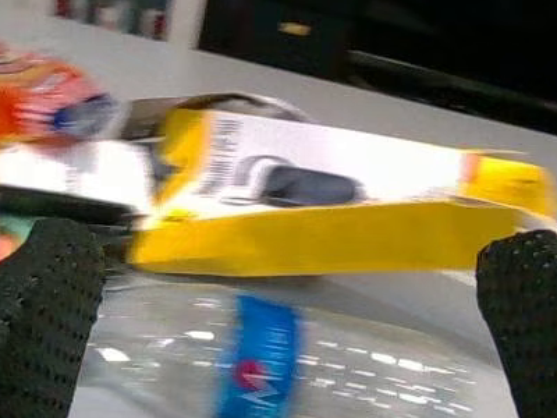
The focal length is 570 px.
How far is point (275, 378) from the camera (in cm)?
18.5
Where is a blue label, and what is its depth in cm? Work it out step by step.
Location: (259, 379)
Edges: (229, 361), (294, 374)
Apparent size = √((294 - 229)² + (374 - 361)²) = 66 px
Physical size ≈ 2.2 cm
Depth = focal length × physical size / apparent size = 570 × 2.2 / 66 = 19.0 cm
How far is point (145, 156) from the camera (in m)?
0.33
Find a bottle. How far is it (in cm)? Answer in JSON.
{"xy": [348, 393], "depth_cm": 21.6}
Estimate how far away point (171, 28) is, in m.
1.13
